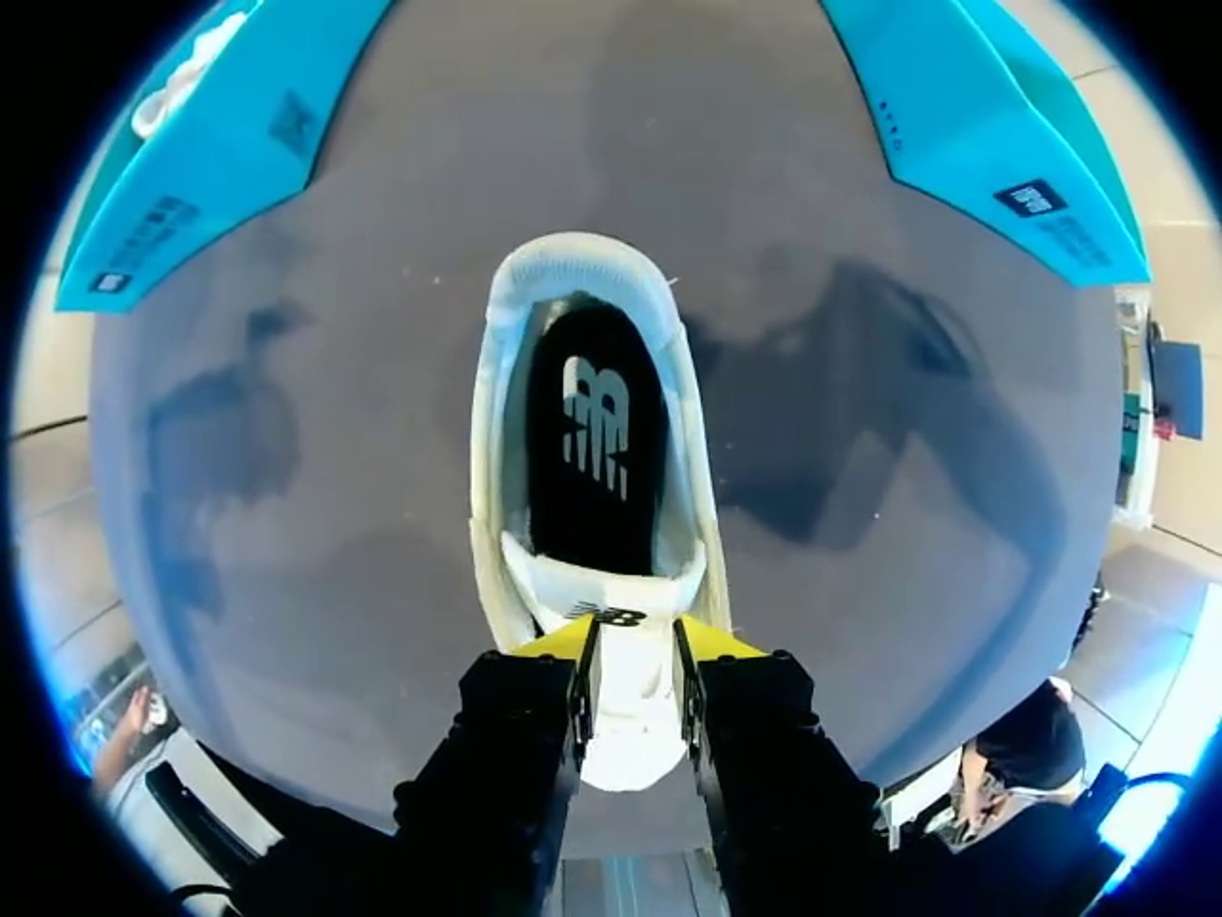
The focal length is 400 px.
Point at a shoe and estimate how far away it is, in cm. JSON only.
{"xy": [592, 488], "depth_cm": 16.7}
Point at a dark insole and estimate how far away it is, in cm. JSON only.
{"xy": [596, 409], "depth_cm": 16.1}
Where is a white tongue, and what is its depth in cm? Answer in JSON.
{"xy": [558, 587], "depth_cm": 10.4}
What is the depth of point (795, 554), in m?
0.231
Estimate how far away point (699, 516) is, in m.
0.122
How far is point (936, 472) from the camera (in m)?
0.234
